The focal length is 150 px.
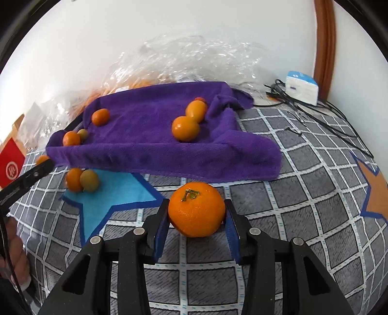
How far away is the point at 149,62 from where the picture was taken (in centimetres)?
32.6

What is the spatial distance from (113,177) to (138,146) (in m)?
0.06

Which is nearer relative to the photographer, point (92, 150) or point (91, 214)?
point (91, 214)

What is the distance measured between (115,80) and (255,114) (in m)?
0.38

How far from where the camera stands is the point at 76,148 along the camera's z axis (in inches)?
6.20

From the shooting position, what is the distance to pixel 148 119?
0.785 ft

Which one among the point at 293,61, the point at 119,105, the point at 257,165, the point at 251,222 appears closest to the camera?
the point at 251,222

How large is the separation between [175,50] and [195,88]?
0.581ft

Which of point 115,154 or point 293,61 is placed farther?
point 293,61

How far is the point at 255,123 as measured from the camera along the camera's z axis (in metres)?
0.21

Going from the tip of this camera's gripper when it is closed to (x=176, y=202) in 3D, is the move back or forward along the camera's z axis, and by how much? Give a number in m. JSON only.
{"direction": "back", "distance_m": 0.035}

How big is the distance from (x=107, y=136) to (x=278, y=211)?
0.27 metres

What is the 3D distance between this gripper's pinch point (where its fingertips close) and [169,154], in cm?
5.5

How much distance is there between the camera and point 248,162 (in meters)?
0.14

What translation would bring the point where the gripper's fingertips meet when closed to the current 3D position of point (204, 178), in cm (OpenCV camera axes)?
(0.6, -2.3, 2.0)

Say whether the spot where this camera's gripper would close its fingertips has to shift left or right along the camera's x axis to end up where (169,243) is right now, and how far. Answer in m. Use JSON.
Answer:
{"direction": "left", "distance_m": 0.024}

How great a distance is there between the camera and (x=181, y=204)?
0.09m

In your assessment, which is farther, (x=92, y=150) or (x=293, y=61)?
(x=293, y=61)

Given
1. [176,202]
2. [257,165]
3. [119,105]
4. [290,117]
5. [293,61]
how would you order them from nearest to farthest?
[176,202] → [257,165] → [290,117] → [119,105] → [293,61]

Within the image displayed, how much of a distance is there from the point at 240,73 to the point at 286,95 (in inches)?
5.12

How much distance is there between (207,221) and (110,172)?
0.477 feet

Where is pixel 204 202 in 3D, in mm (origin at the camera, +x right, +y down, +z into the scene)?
(5, 24, 92)

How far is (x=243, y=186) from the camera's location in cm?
14.2

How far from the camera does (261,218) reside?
11.7 cm

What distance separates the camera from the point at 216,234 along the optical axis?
0.370 feet

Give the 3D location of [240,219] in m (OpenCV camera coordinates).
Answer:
(0.027, 0.033, 0.085)

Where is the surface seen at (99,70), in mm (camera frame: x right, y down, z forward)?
(-334, -328, 354)
